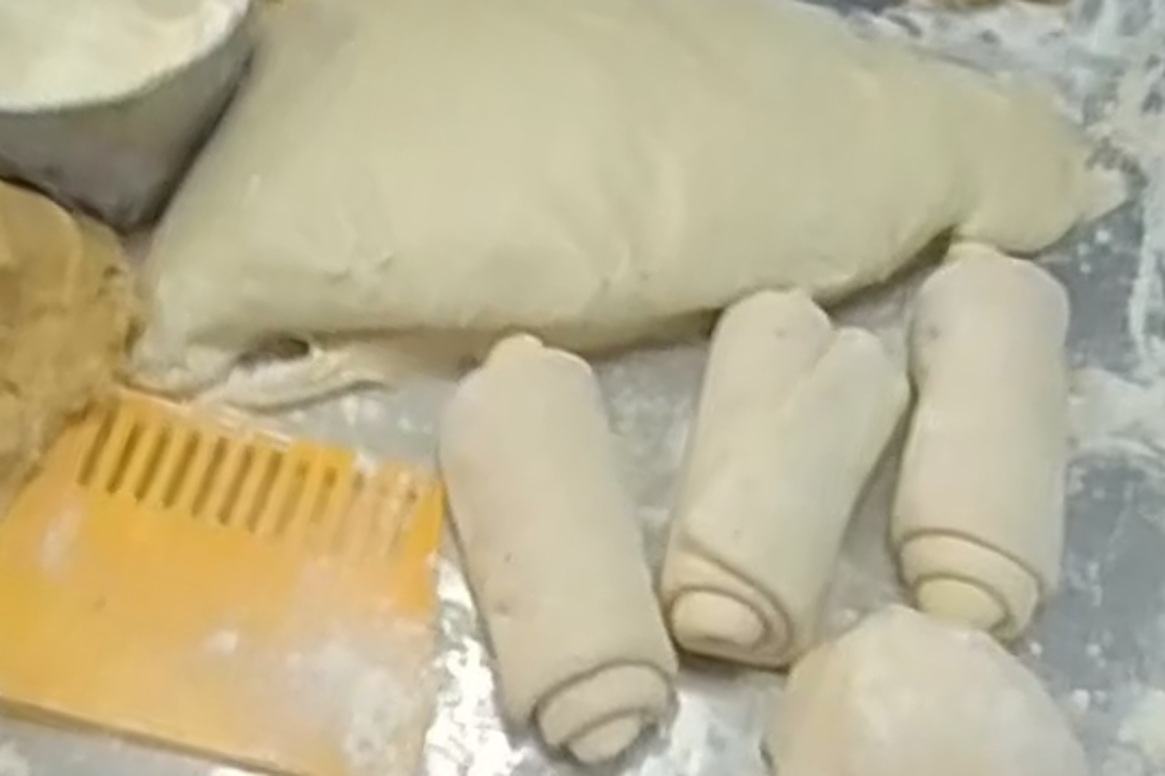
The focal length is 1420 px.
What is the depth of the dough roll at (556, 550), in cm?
51.3
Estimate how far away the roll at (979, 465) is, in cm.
55.9
